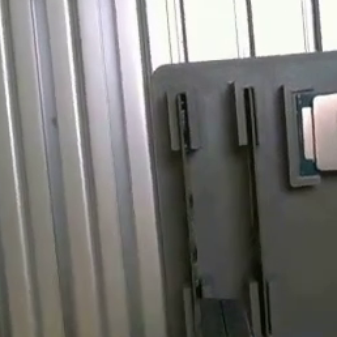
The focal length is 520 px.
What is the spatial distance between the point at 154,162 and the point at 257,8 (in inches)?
4.29

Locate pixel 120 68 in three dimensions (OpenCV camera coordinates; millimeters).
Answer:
(-28, -59, 304)

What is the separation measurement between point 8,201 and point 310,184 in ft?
0.586

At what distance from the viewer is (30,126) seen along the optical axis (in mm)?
307

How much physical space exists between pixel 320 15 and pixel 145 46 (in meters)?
0.104

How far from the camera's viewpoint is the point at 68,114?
30.6 cm

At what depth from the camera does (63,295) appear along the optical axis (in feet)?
1.017

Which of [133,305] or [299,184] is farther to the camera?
[133,305]

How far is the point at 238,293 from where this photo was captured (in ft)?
0.985

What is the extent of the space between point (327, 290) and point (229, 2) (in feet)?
0.587

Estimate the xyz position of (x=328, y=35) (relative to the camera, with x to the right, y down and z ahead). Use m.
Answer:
(0.094, -0.078, 0.300)

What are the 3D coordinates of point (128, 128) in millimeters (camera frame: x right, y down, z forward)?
(-23, -23, 305)

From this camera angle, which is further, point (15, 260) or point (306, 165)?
point (15, 260)

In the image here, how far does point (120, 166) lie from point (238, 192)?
71 millimetres

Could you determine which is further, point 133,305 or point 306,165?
point 133,305

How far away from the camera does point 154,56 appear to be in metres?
0.303

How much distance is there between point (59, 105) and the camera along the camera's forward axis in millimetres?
306

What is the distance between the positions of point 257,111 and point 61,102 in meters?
0.116

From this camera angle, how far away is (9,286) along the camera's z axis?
0.310 meters

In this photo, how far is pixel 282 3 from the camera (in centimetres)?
30.1

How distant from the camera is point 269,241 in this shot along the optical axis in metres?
0.299
